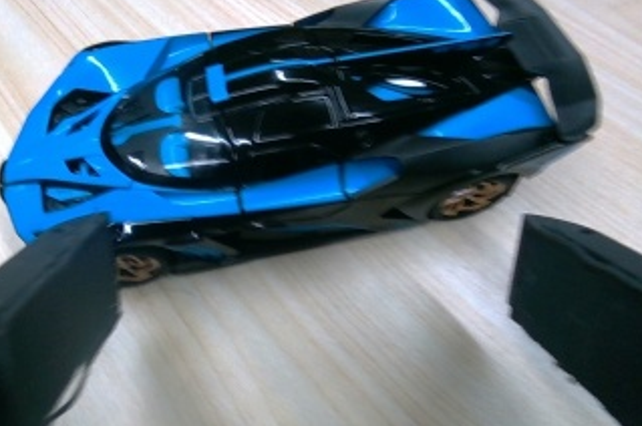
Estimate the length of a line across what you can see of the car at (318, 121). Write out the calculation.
Physical size ≈ 12.6 cm
Opposite edges: (2, 197), (582, 59)
Apparent size = √((582 − 2)² + (197 − 59)²) = 596 px
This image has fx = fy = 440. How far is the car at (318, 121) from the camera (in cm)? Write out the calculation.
Depth = focal length × physical size / apparent size = 440 × 12.6 / 596 = 9.3 cm
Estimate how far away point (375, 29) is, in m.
0.10
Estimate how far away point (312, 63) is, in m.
0.09
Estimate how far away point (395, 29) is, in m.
0.10
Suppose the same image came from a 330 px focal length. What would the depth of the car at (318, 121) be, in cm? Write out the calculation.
Depth = focal length × physical size / apparent size = 330 × 12.6 / 596 = 7.0 cm
